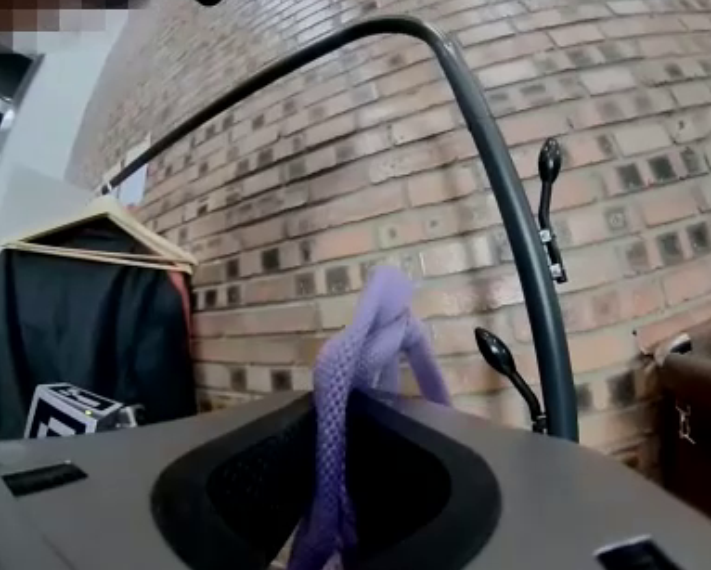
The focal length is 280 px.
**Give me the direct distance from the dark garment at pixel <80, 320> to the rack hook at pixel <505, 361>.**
Roughly 71.8 cm.

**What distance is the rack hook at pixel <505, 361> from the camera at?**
I'd say 20.2 cm.

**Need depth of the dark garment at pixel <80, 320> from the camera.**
About 43.9 cm.

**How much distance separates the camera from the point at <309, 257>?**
I'd estimate 53.2 cm.

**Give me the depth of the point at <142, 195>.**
Depth: 81.0 cm.

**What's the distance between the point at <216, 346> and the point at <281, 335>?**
I'd say 19.1 cm.

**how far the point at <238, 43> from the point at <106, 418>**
Just about 109.3 cm.

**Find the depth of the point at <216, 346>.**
The camera is 60.9 cm from the point at <216, 346>.

